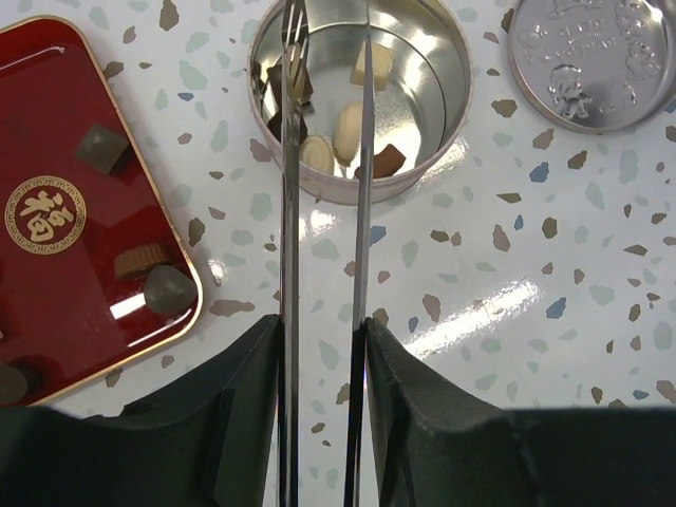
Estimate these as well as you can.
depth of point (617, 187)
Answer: 31.2 centimetres
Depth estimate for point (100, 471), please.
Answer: 4.1 centimetres
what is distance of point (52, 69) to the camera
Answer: 29.3 centimetres
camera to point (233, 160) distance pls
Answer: 29.8 centimetres
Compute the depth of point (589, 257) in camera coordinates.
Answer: 30.7 centimetres
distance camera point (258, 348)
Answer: 10.7 centimetres
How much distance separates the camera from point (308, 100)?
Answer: 30.2 centimetres
